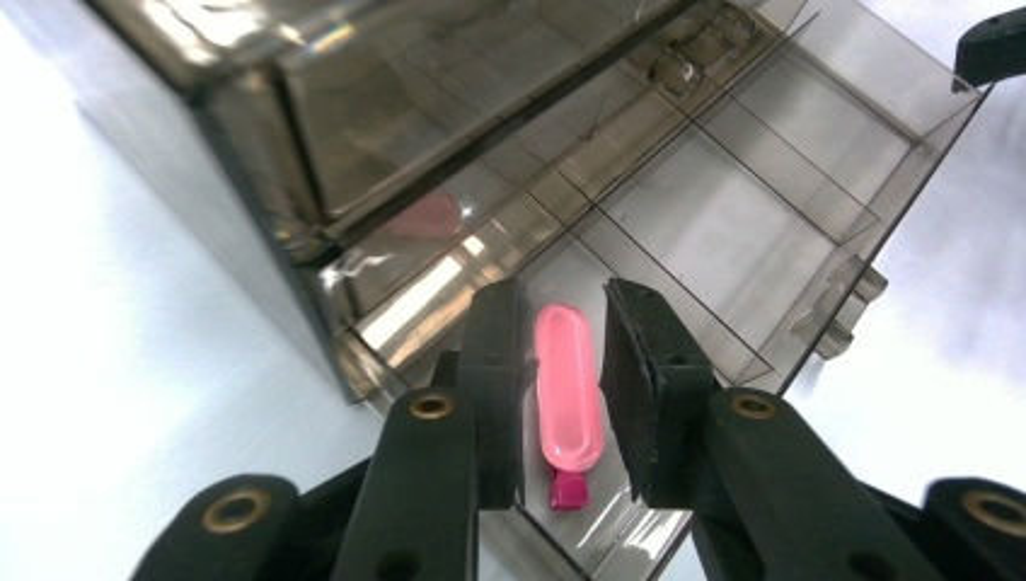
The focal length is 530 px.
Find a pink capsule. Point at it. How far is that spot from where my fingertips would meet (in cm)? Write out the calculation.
Where the fingertips would meet: pixel (558, 325), depth ≈ 11.4 cm
Pink capsule: pixel (569, 386), depth ≈ 12.4 cm
Forward = object depth - fingertip depth = 12.4 - 11.4 = 1.0 cm
Right of the fingertips ≈ 0.4 cm
Down from the fingertips ≈ 1.5 cm
Total distance = √(forward² + right² + down²) = √(1.0² + 0.4² + 1.5²) = 1.8 cm
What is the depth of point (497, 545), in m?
0.126
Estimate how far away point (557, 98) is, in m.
0.101
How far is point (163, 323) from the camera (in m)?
0.135
